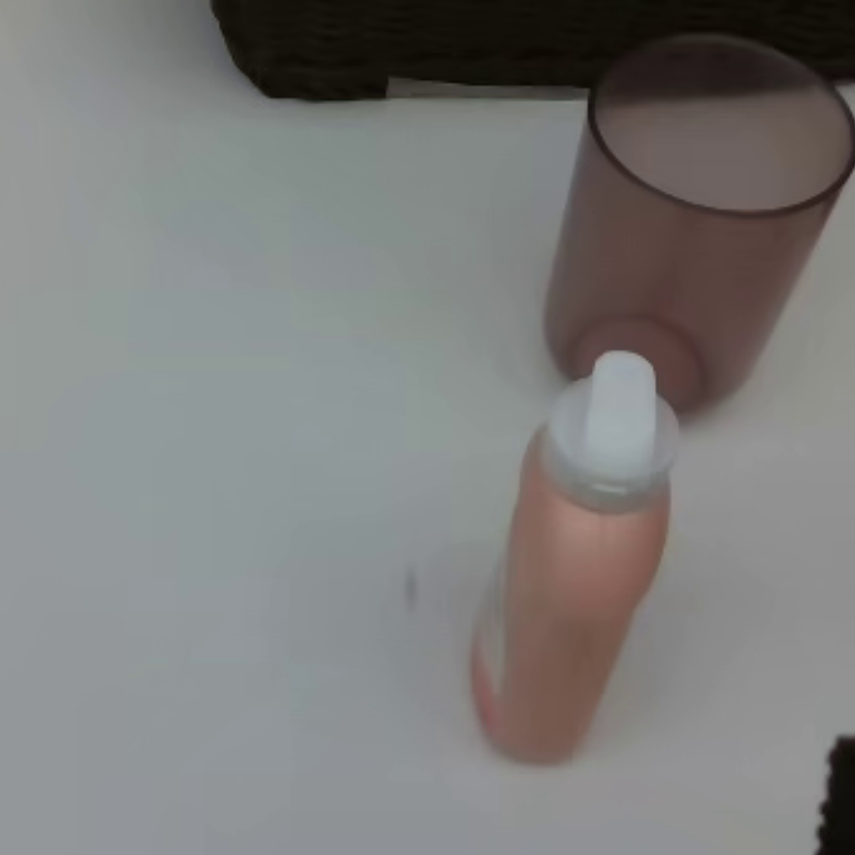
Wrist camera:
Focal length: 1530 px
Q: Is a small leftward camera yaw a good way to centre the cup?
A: no
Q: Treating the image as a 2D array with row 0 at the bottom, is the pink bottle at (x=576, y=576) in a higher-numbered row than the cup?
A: no
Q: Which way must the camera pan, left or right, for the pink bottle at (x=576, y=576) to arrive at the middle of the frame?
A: right
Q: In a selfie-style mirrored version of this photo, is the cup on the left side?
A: yes
